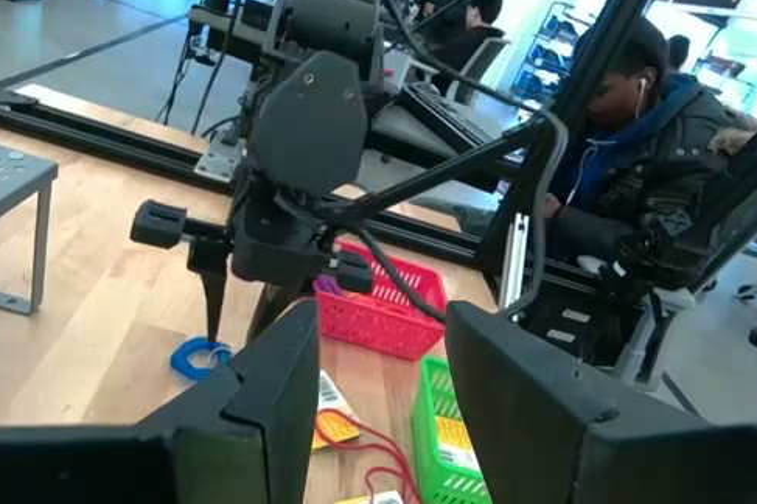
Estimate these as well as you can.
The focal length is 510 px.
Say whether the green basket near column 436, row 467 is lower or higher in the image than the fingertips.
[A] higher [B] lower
B
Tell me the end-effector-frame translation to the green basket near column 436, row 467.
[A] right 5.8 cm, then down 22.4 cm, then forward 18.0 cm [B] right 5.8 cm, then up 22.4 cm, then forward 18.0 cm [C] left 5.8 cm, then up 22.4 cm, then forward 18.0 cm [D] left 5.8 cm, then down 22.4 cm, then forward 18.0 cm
A
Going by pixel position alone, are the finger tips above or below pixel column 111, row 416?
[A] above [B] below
A
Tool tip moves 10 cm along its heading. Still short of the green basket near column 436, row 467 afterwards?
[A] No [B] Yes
B
